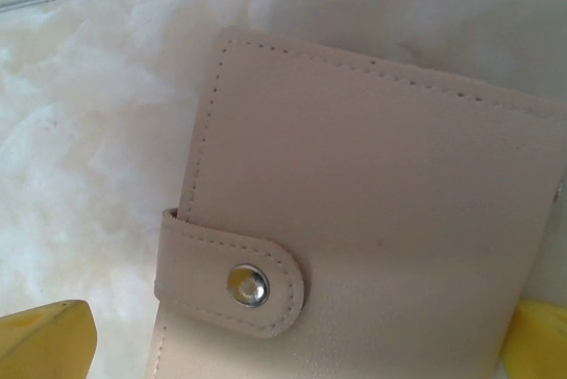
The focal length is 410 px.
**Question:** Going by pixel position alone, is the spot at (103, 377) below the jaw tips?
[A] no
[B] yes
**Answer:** [B] yes

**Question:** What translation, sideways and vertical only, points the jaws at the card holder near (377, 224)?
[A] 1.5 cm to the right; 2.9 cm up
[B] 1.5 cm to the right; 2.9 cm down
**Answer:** [A] 1.5 cm to the right; 2.9 cm up

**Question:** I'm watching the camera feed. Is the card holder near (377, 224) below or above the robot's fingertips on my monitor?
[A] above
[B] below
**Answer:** [A] above

